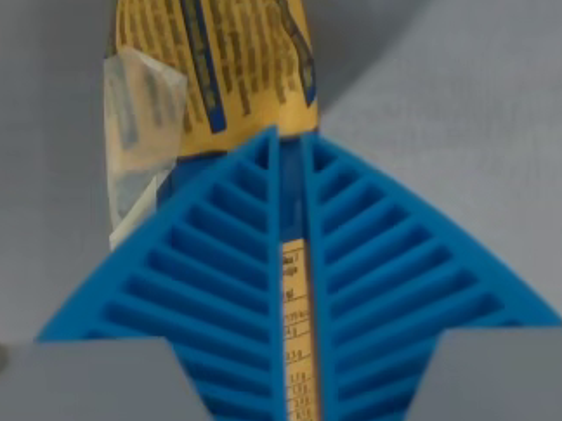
the spot at (439,40) depth: 21 cm
the spot at (509,250) distance to camera: 24 cm
distance camera to the spot at (182,181): 20 cm
the spot at (347,116) depth (from camera): 22 cm
